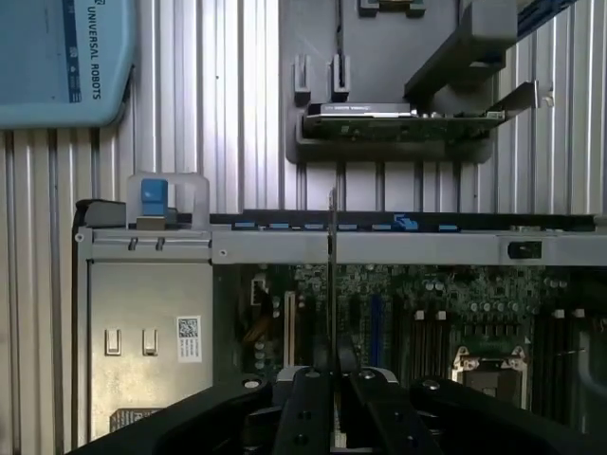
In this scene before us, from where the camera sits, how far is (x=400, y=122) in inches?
11.68

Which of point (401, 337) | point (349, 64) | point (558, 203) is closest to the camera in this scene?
point (349, 64)

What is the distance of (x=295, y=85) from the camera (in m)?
0.340

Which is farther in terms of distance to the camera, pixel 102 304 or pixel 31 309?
pixel 31 309

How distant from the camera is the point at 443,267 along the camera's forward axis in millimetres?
360

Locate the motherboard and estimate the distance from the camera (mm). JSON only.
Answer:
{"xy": [428, 303], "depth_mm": 360}

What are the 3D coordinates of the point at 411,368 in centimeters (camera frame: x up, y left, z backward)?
(-13.2, -10.4, -35.8)

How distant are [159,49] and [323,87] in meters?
0.163

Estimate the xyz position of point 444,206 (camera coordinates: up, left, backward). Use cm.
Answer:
(2.6, -14.4, -38.0)

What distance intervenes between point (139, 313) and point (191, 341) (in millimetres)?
32

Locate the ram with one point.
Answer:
(333,252)

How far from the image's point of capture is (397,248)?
0.669 ft

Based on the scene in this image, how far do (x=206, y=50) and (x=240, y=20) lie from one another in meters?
0.045

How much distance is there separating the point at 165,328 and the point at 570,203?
40.8 centimetres

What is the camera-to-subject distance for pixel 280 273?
0.353 m

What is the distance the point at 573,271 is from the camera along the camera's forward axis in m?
0.366

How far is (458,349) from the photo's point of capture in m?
0.363

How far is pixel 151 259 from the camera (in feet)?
0.654

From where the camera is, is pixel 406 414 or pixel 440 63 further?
pixel 440 63
